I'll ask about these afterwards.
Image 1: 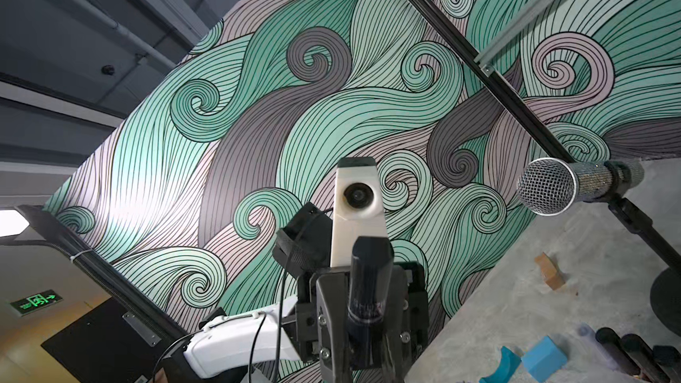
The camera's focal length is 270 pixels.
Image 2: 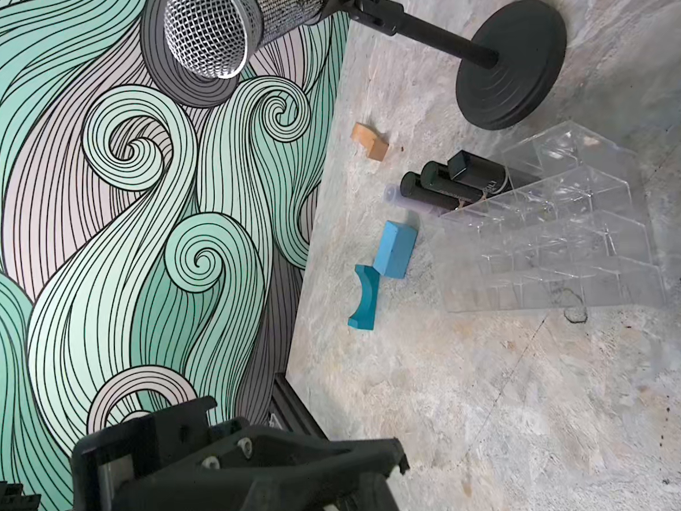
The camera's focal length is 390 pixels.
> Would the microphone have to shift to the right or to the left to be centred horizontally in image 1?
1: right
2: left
2
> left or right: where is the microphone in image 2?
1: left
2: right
1
